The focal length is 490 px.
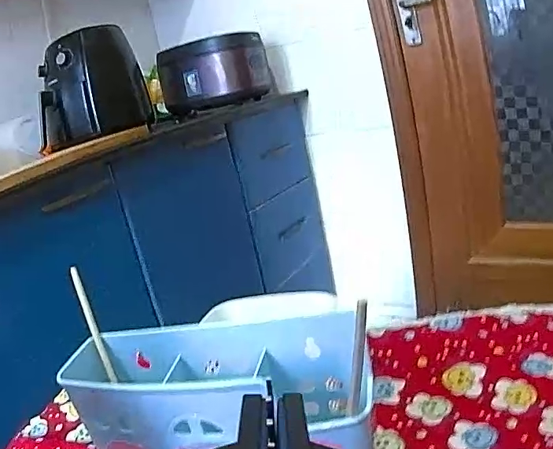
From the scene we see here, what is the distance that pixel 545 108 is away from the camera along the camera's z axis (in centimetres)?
115.1

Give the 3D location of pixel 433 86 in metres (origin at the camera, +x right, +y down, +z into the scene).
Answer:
(0.440, -0.398, 1.284)

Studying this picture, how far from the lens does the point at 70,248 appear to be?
30.84 inches

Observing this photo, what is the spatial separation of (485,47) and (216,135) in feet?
2.503

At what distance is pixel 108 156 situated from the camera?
856mm

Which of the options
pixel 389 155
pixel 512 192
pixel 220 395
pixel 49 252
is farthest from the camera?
pixel 389 155

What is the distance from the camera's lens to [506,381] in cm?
36.8

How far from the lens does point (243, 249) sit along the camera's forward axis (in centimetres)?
122.5

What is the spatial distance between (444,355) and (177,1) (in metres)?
1.551

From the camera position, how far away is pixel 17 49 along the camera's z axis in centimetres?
118.1

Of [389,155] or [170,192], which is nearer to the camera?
[170,192]

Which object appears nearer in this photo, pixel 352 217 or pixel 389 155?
pixel 389 155

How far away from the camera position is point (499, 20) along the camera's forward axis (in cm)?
112.7

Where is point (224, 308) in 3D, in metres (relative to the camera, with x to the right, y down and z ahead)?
(-0.050, 0.080, 0.457)

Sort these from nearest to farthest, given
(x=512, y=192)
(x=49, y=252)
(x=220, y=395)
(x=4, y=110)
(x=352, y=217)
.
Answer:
1. (x=220, y=395)
2. (x=49, y=252)
3. (x=4, y=110)
4. (x=512, y=192)
5. (x=352, y=217)

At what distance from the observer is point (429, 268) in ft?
4.864

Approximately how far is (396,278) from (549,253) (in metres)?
0.521

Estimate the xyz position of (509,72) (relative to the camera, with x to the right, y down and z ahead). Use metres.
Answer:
(0.630, -0.431, 1.167)

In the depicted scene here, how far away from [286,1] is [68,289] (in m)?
1.093

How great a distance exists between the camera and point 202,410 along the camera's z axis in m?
0.246

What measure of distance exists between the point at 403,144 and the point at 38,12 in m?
1.164

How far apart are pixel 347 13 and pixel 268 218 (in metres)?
0.655

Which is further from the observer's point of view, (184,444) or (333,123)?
(333,123)
